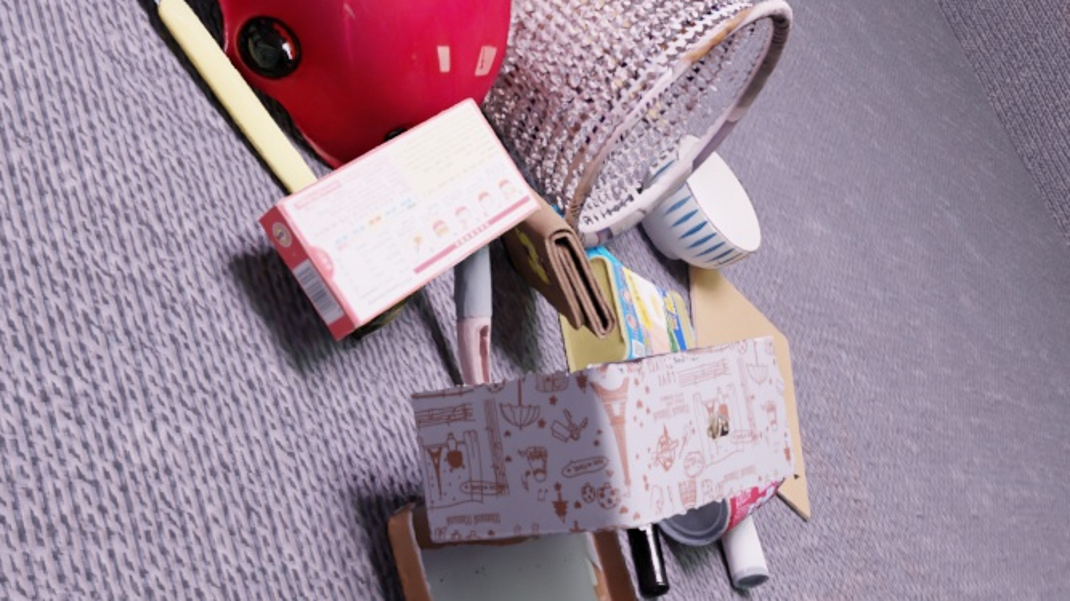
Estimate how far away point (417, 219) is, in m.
0.793
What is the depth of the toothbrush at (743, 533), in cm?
108.8
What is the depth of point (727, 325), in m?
1.224
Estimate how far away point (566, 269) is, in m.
0.933
